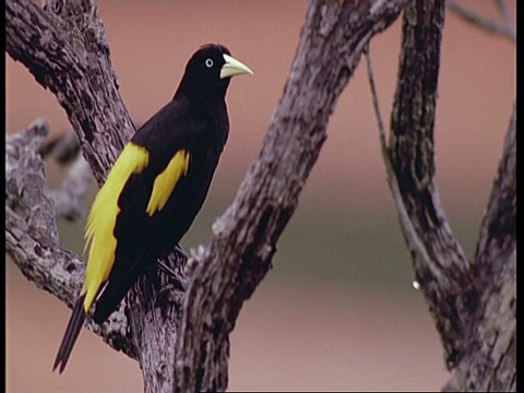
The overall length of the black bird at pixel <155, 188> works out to 9.8 inches.
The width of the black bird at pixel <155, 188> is 2.6 inches.
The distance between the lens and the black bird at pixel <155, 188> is 39.4 inches.
